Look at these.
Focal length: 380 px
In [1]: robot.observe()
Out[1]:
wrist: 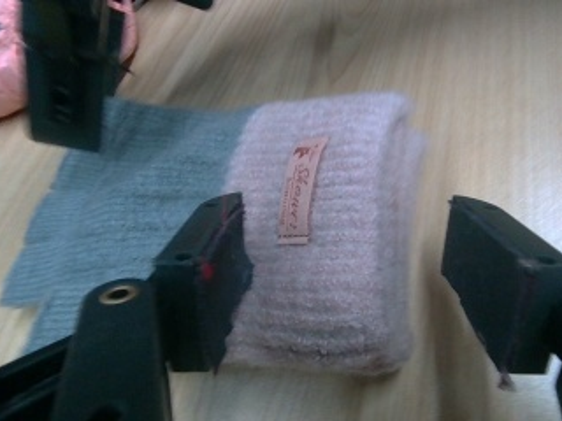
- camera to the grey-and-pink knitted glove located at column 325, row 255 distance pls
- 10.4 centimeters
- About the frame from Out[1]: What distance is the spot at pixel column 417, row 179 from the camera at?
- 13.0 centimeters
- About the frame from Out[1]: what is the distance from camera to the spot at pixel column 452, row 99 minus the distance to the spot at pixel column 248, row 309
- 4.5 centimeters
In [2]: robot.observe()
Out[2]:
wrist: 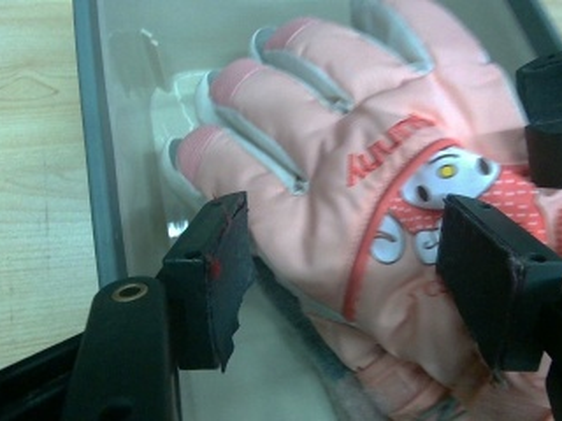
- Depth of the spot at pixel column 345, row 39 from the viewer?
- 12.2 centimeters
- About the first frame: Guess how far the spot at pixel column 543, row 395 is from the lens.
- 8.6 centimeters
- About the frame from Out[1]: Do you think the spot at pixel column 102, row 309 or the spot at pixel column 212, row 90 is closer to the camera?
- The spot at pixel column 102, row 309
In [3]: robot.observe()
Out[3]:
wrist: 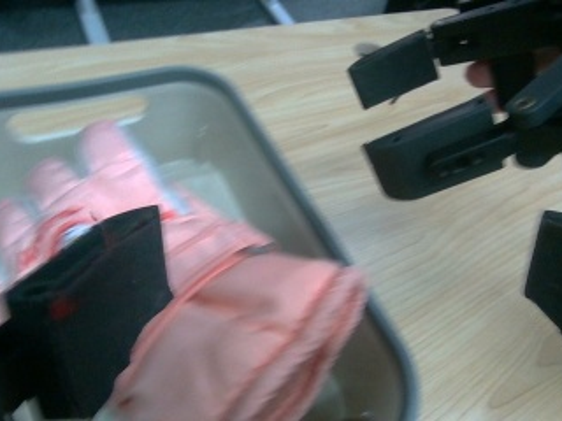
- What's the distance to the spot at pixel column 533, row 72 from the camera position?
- 16.0 centimeters
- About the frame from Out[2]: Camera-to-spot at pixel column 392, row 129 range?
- 9.6 centimeters
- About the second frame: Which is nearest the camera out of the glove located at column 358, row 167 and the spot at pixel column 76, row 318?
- The glove located at column 358, row 167
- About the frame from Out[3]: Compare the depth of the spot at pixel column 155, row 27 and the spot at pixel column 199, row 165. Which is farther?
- The spot at pixel column 155, row 27
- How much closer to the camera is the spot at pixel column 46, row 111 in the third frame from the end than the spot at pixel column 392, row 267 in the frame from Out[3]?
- 16.7 centimeters
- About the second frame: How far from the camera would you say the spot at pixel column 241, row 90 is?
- 12.8 centimeters
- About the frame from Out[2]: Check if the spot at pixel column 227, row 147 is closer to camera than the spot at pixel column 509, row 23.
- Yes
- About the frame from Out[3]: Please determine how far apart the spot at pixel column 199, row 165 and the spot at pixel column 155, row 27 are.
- 137.2 centimeters
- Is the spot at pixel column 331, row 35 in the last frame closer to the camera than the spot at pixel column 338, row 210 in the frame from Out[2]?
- No
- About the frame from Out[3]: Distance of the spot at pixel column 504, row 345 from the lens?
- 27.6 centimeters
